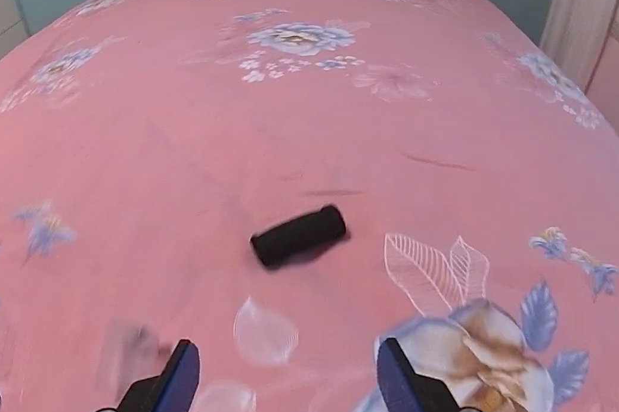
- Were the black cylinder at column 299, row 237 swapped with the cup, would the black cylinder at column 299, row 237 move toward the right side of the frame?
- No
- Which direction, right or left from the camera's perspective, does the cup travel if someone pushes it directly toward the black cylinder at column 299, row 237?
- Right
